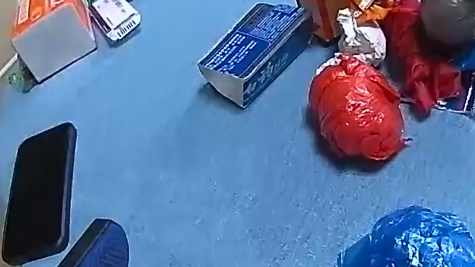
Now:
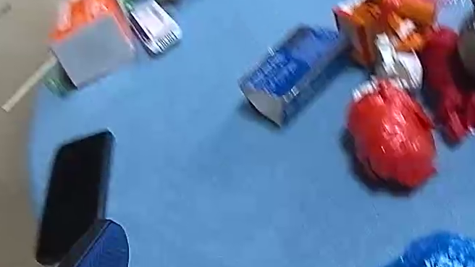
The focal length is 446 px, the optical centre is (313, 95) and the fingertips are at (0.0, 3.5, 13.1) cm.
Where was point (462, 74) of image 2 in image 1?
[427, 44]
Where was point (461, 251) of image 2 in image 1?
[434, 226]
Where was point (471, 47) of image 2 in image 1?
[436, 15]
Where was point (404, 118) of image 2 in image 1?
[369, 91]
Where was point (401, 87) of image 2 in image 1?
[365, 60]
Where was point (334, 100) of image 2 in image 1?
[296, 77]
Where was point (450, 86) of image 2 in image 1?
[416, 56]
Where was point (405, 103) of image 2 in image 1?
[369, 77]
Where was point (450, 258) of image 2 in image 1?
[423, 234]
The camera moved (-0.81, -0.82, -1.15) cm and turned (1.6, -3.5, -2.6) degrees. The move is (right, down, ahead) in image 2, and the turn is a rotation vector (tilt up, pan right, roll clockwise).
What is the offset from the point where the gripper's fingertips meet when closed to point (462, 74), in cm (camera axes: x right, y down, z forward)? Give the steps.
Same point in image 1: (427, 44)
Lens distortion: too large to triangulate
Depth by eye ≈ 32.5 cm
Right of the camera ≈ 11.3 cm
Down from the camera ≈ -1.6 cm
From the fingertips = (right, down, depth) - fingertips = (11.3, -1.6, 32.5) - (0.0, 3.5, 13.1) = (11.3, -5.1, 19.4) cm
If I closed now, would that point be between the fingertips? no
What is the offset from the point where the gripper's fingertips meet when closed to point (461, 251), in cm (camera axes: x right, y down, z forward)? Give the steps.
Same point in image 1: (434, 226)
Lens distortion: too large to triangulate
Depth by eye ≈ 20.7 cm
Right of the camera ≈ 7.5 cm
Down from the camera ≈ 7.9 cm
From the fingertips = (right, down, depth) - fingertips = (7.5, 7.9, 20.7) - (0.0, 3.5, 13.1) = (7.5, 4.4, 7.6) cm
If I closed now, would that point be between the fingertips? no
